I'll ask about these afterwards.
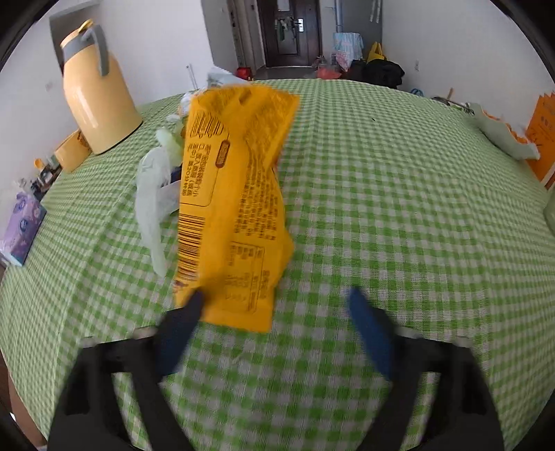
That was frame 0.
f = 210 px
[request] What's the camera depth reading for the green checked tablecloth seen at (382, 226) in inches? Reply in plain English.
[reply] Relative to the camera, the green checked tablecloth seen at (382, 226) sits at a depth of 6.0 inches.
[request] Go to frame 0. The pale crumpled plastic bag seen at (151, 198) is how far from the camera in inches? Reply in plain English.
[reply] The estimated depth of the pale crumpled plastic bag seen at (151, 198) from the camera is 6.1 inches.
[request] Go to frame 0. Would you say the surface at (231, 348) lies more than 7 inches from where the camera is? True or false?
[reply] False.
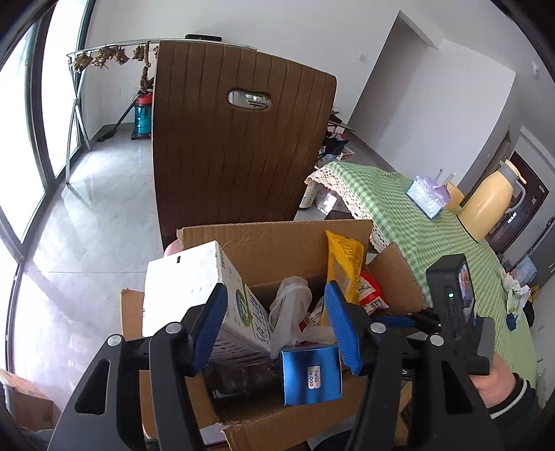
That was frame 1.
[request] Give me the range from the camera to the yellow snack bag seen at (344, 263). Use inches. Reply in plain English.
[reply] The depth of the yellow snack bag seen at (344, 263) is 10.4 inches.
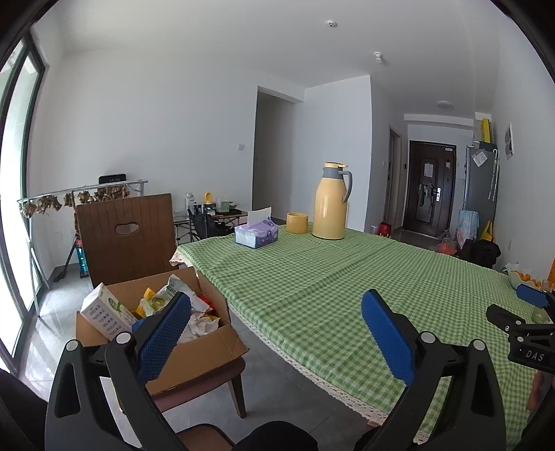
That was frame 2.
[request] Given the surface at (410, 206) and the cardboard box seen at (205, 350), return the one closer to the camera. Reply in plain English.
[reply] For the surface at (410, 206) versus the cardboard box seen at (205, 350), closer to the camera is the cardboard box seen at (205, 350).
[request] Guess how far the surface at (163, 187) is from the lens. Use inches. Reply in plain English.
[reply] The image puts the surface at (163, 187) at a depth of 91.2 inches.
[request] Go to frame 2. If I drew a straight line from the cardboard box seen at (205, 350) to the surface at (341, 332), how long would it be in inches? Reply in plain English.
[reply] The distance separating the cardboard box seen at (205, 350) and the surface at (341, 332) is roughly 11.1 inches.
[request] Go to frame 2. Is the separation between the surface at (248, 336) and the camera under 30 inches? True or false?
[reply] False.
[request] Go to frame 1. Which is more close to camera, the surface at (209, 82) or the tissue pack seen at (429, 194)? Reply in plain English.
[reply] Of the tissue pack seen at (429, 194) and the surface at (209, 82), the one nearer the lens is the surface at (209, 82).
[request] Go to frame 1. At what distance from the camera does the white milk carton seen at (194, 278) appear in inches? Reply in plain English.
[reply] The range from the camera to the white milk carton seen at (194, 278) is 6.2 inches.
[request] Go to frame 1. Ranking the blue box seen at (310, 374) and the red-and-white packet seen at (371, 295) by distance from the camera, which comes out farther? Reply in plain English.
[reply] From the camera's viewpoint, the farther of the blue box seen at (310, 374) and the red-and-white packet seen at (371, 295) is the red-and-white packet.
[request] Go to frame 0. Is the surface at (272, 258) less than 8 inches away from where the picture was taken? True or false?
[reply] True.
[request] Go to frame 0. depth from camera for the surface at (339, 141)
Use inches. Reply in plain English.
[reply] The camera's distance to the surface at (339, 141) comes out to 8.9 inches.
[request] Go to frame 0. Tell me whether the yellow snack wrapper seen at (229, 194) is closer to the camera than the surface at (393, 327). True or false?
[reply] False.
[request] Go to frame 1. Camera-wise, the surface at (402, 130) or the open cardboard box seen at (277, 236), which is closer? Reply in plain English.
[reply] Comparing how far the surface at (402, 130) and the open cardboard box seen at (277, 236) are from the camera, the nearer is the open cardboard box seen at (277, 236).
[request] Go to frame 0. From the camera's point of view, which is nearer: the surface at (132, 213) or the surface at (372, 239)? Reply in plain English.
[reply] Between the surface at (132, 213) and the surface at (372, 239), the lens is nearest to the surface at (372, 239).
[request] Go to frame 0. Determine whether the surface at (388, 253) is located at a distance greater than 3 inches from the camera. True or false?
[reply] True.
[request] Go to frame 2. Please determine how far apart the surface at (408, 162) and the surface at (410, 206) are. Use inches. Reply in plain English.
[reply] In the real scene, the surface at (408, 162) and the surface at (410, 206) are separated by 42.0 inches, point to point.
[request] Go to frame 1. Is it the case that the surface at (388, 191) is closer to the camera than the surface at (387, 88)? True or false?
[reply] True.
